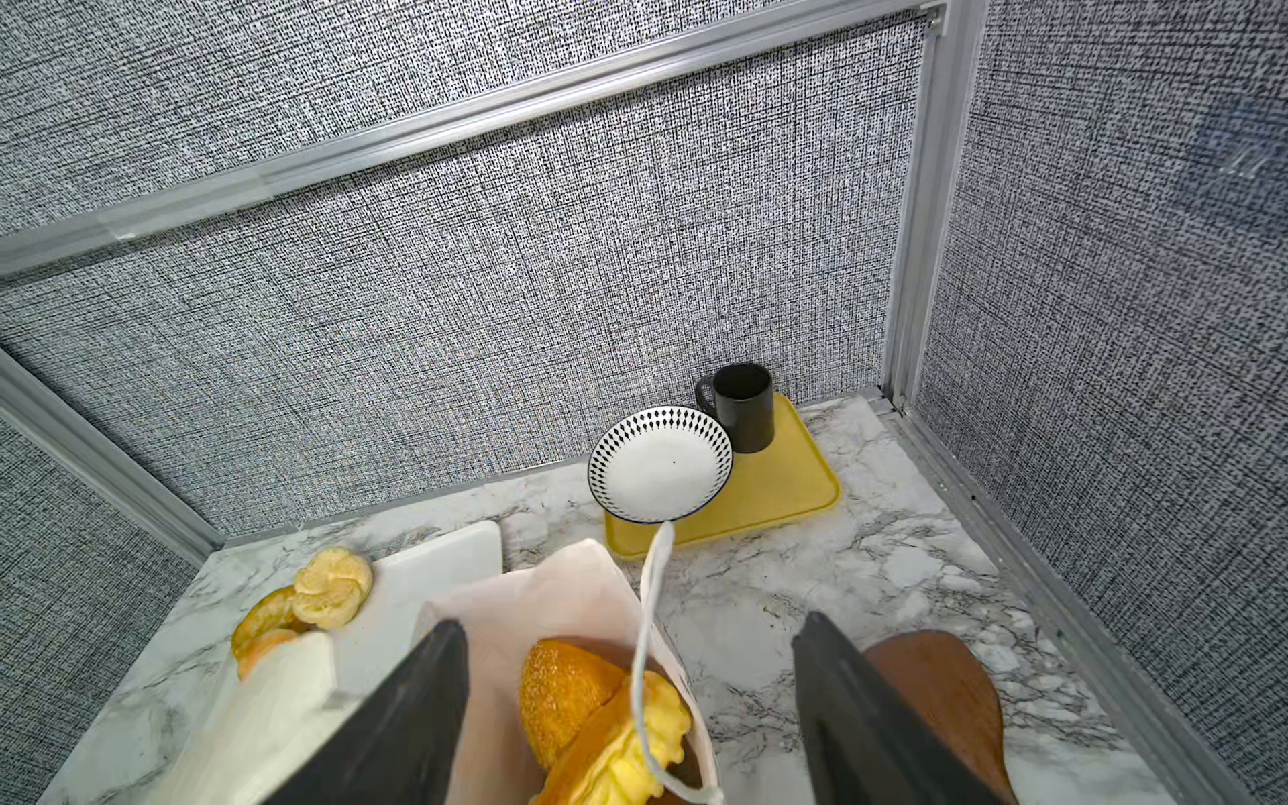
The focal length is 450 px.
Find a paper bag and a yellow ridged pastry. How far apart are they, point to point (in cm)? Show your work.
Paper bag: pixel (574, 596), depth ≈ 32.0 cm
Yellow ridged pastry: pixel (333, 582), depth ≈ 60.5 cm
Difference across the image ≈ 37.3 cm
Depth difference = 60.5 - 32.0 = 28.5 cm
Total distance = sqrt(difference across the image^2 + depth difference^2) = sqrt(37.3^2 + 28.5^2) = 46.9 cm
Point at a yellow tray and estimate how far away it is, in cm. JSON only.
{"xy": [785, 484], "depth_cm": 61.5}
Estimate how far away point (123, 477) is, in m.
0.711
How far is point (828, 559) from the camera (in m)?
0.526
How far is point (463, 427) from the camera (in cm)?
74.0
